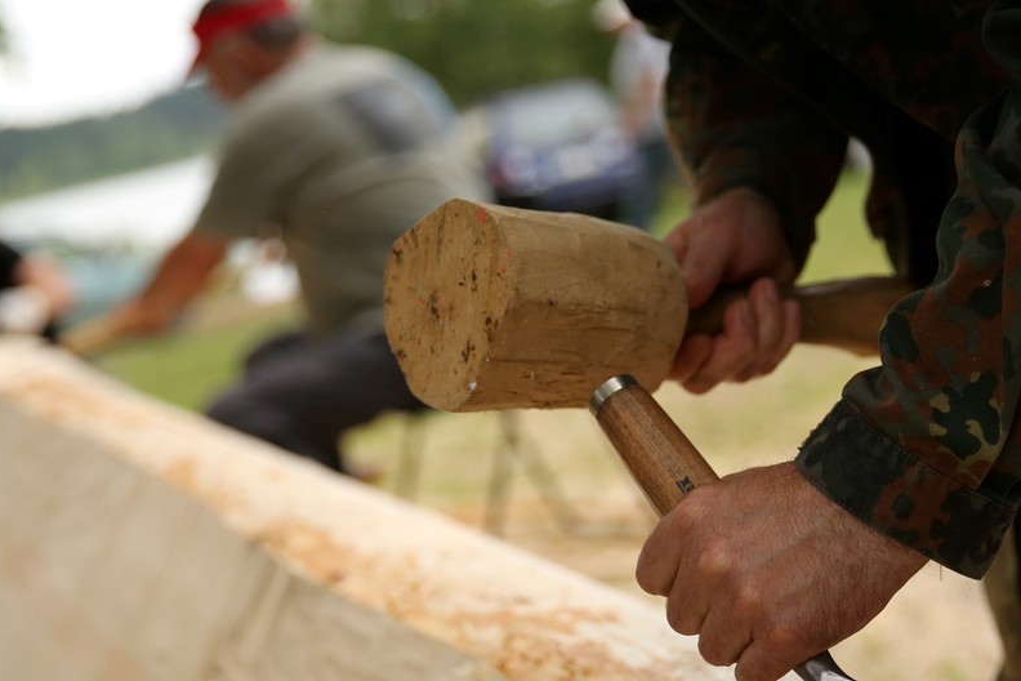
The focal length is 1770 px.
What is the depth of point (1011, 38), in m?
1.602
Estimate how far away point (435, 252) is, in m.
1.743
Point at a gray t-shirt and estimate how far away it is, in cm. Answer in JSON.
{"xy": [337, 174], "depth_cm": 343.0}
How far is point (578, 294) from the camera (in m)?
1.738
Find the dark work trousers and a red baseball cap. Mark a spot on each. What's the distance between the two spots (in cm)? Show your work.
Dark work trousers: at (313, 391), depth ≈ 320.3 cm
Red baseball cap: at (236, 19), depth ≈ 347.0 cm
Offset in the image plane ≈ 75.3 cm
Depth offset = 347.0 − 320.3 = 26.7 cm
Distance = √(offset in the image plane² + depth offset²) = √(75.3² + 26.7²) = 79.9 cm
